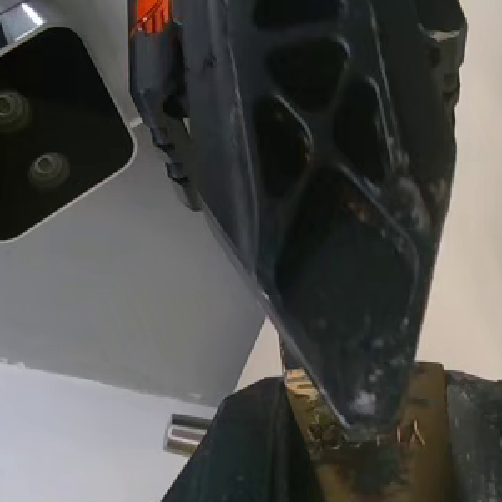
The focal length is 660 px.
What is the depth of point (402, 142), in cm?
7.0
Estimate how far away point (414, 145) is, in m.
0.070
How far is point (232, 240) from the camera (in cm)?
7.1
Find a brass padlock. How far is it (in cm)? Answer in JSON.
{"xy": [397, 477], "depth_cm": 8.7}
